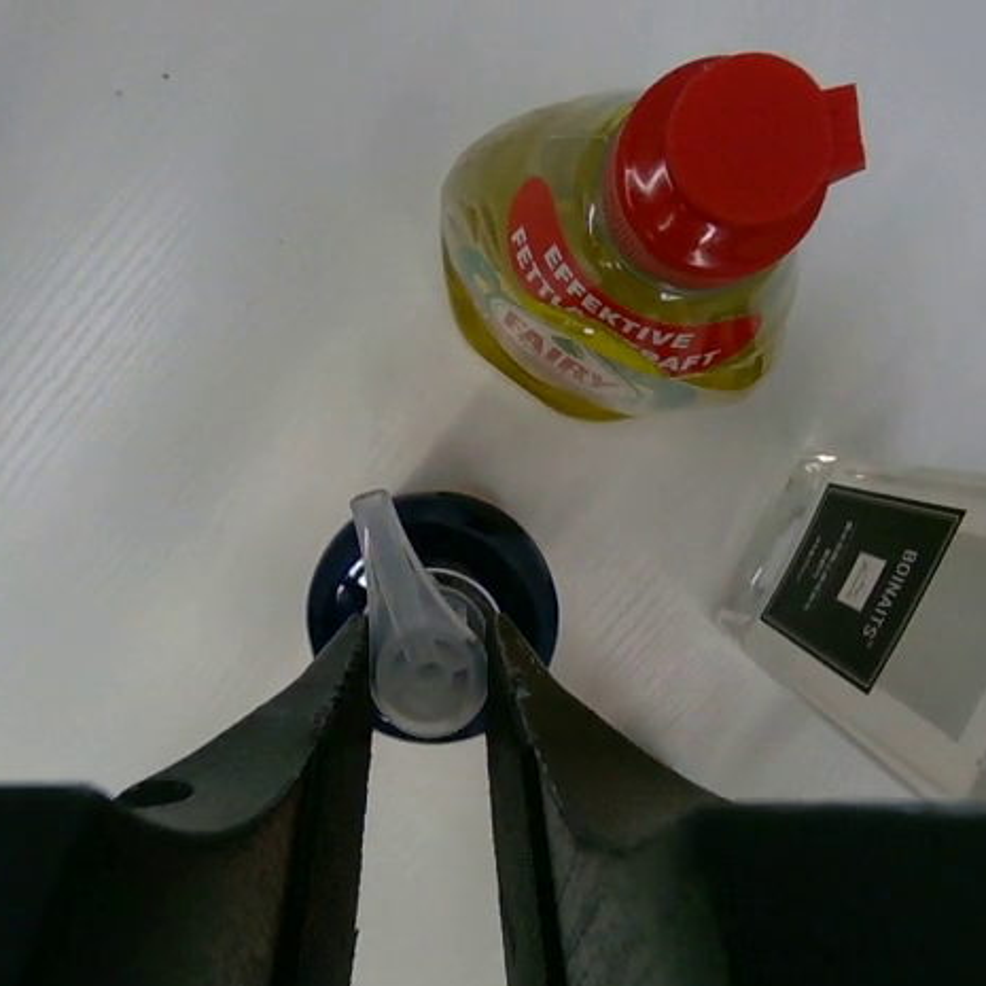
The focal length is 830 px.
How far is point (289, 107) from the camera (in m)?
0.292
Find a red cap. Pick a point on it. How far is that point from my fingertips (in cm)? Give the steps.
Where the fingertips would meet: at (428, 629), depth ≈ 14.9 cm
Red cap: at (730, 149), depth ≈ 10.2 cm
Forward = object depth − fingertip depth = 10.2 − 14.9 = -4.7 cm
Right of the fingertips ≈ 3.8 cm
Down from the fingertips ≈ -6.5 cm
Distance = √(forward² + right² + down²) = √((-4.7)² + 3.8² + (-6.5)²) = 8.9 cm
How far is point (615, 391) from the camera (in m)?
0.224
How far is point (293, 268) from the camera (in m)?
0.299
